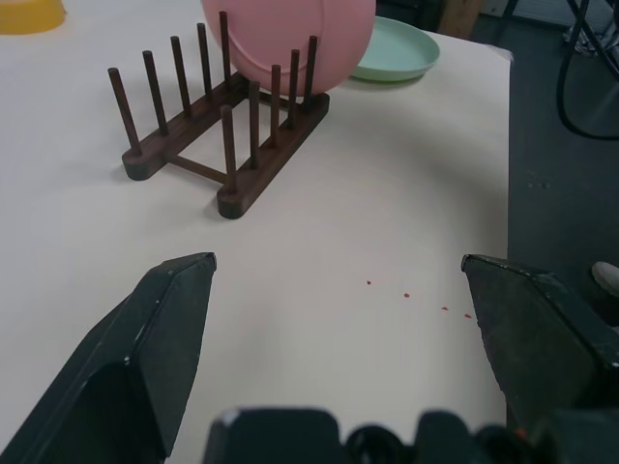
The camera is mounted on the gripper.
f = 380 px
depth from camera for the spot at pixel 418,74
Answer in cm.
roughly 49.3 cm
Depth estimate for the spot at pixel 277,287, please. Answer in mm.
roughly 266 mm
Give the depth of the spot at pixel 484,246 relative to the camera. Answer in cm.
roughly 31.3 cm
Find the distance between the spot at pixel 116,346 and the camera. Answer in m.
roughly 0.061 m
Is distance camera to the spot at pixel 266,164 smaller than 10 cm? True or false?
false
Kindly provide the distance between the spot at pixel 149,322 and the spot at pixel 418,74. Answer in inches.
roughly 20.1 in
